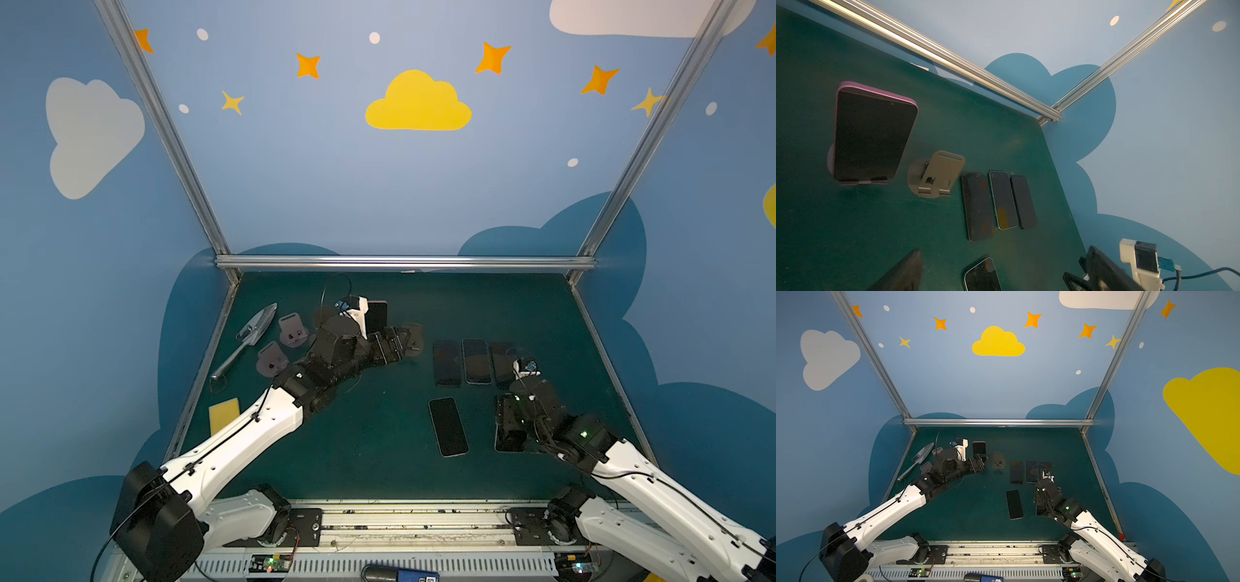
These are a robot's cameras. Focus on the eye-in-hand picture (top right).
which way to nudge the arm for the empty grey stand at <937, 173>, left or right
left
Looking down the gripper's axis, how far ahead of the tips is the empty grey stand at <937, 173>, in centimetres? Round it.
18 centimetres
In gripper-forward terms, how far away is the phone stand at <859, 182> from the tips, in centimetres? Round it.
14 centimetres
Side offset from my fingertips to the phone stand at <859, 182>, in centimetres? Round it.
21 centimetres left
